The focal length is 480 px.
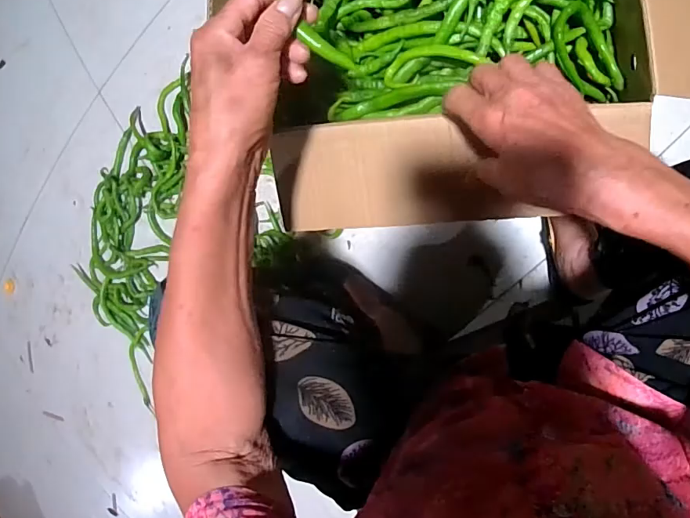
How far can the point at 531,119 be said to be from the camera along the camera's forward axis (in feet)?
0.87

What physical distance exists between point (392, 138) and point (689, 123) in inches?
21.31

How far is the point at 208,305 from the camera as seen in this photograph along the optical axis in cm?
30.3

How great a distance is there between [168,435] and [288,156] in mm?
259

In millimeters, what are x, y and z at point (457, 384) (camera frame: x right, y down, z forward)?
(107, 126, 458)

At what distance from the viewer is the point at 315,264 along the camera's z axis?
747mm

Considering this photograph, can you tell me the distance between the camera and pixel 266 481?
327 mm

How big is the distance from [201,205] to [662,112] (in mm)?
708

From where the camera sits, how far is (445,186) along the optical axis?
1.331ft

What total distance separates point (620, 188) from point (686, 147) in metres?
0.52

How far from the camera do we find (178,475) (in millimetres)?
315

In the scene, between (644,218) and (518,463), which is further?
(518,463)

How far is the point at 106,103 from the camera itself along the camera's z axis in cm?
85.6

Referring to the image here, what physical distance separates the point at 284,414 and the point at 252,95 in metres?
0.26

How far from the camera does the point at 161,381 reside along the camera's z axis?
12.34 inches

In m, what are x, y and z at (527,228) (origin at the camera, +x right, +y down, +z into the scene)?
(0.272, -0.044, 0.688)

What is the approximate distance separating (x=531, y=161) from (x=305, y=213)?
23.6 cm

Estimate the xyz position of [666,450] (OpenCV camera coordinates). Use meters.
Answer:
(0.226, 0.147, 0.275)

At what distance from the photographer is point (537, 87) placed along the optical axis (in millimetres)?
279
